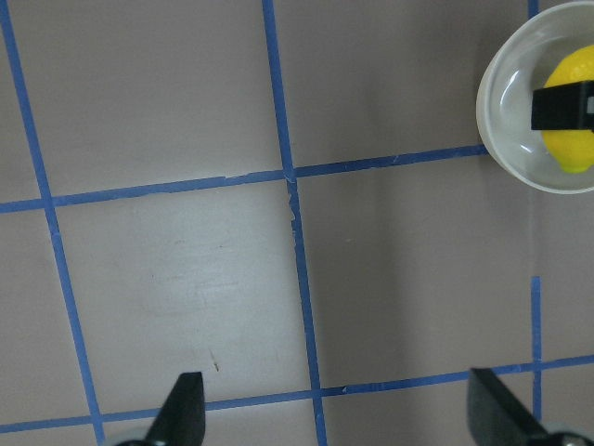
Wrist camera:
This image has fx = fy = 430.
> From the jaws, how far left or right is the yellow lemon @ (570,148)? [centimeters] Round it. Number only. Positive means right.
21
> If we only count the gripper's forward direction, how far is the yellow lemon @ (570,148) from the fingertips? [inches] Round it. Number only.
8
